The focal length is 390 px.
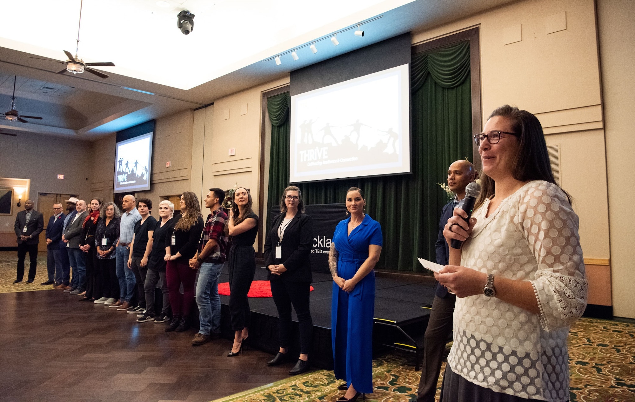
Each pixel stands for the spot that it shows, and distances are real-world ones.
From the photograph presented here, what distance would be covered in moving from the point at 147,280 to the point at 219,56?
6223 millimetres

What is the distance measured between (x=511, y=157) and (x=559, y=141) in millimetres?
4844

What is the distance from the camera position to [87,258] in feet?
19.8

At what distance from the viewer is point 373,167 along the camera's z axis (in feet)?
22.4

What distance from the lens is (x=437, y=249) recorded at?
8.35 feet

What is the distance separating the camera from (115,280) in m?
5.63

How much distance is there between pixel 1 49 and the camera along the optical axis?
24.8ft

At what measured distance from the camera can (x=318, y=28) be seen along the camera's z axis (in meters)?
6.81

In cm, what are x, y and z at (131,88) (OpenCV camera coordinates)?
(-466, -283, 968)

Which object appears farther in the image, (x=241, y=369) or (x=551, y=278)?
(x=241, y=369)

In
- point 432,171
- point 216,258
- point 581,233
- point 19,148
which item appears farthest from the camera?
point 19,148

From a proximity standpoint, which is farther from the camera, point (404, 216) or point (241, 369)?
point (404, 216)

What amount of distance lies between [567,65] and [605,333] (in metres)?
3.28

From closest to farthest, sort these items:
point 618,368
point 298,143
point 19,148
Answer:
point 618,368 < point 298,143 < point 19,148

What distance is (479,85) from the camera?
5.82 metres

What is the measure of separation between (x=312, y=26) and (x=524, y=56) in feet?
12.6

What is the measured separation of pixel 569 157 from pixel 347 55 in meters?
4.29

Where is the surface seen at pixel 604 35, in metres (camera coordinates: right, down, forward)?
(3.59, -2.07, 4.82)

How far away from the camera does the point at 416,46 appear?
6664 millimetres

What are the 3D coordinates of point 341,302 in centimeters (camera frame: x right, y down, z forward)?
(16, 69, 262)

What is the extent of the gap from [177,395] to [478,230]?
2402mm

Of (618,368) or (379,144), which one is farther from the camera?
(379,144)

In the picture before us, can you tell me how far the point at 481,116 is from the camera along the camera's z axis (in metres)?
5.79
